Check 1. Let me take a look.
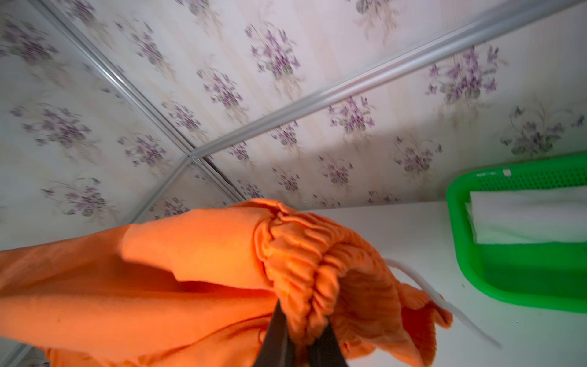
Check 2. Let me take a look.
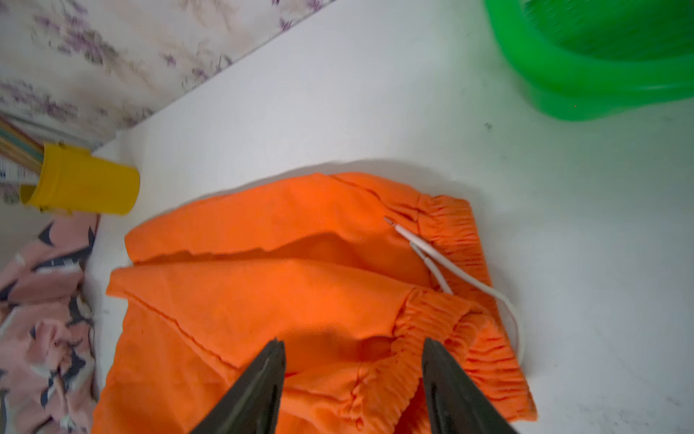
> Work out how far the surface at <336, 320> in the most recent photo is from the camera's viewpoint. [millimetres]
189 millimeters.
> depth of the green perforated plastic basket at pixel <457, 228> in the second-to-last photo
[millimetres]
That's 428 millimeters.
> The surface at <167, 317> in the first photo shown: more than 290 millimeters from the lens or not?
Nope.
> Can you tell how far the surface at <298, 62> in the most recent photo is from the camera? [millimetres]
Roughly 319 millimeters.
